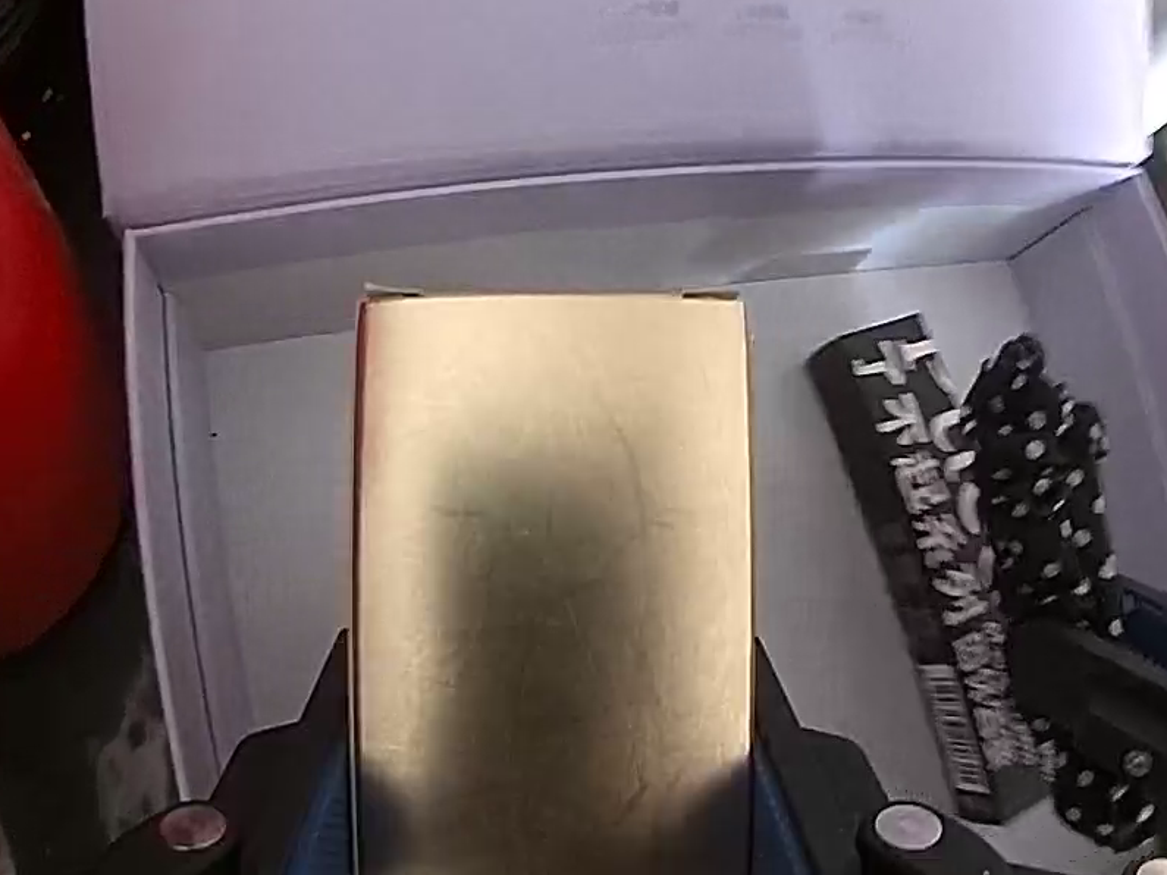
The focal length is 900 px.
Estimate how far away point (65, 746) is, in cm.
15.9
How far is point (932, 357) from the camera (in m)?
0.19
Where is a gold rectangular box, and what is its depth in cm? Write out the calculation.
Position in the image: (555, 524)
Opposite edges: (354, 707), (749, 707)
Span in pixels = 749 - 354 = 395 px
Actual span ≈ 4.3 cm
Distance from the camera = focal length · actual span / span in pixels = 900 · 4.3 / 395 = 9.8 cm
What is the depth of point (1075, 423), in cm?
14.5
